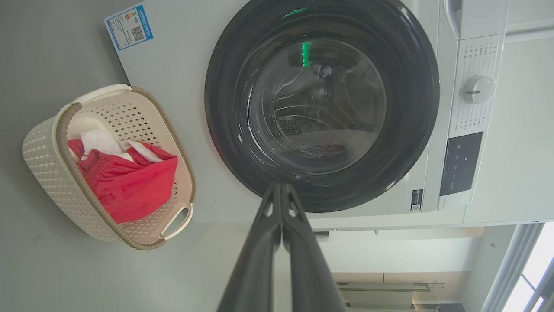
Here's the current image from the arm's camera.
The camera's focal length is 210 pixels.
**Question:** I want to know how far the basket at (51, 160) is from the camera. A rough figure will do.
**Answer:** 27cm

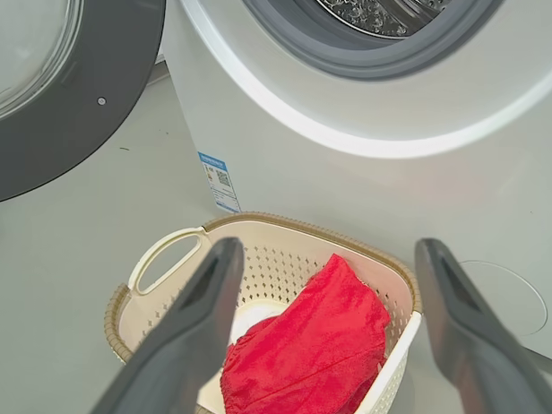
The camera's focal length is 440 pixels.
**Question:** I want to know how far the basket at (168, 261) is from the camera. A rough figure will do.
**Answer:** 52cm

